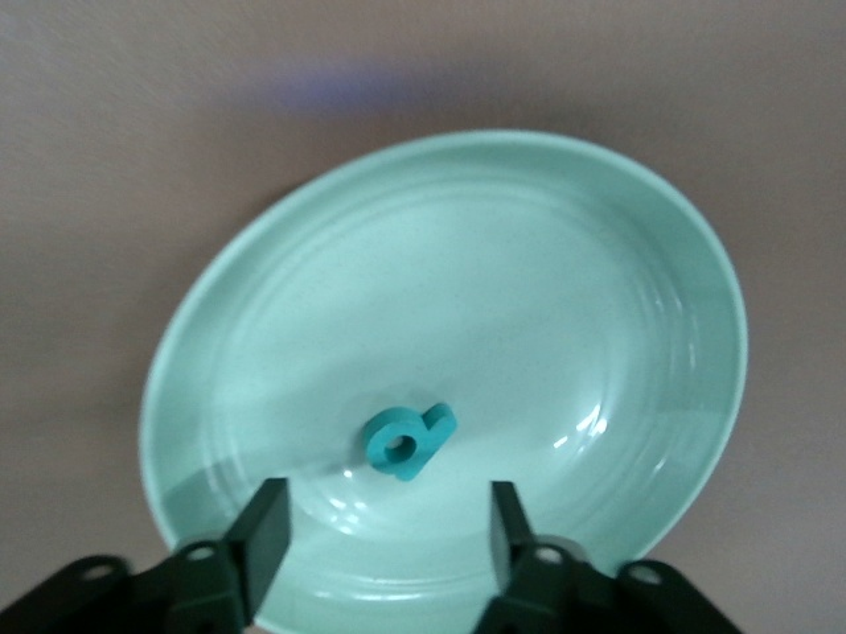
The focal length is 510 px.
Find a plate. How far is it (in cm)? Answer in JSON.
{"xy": [529, 289], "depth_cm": 17.1}
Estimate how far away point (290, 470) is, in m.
0.18
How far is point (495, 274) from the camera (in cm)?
16.6
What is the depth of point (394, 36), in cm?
13.7
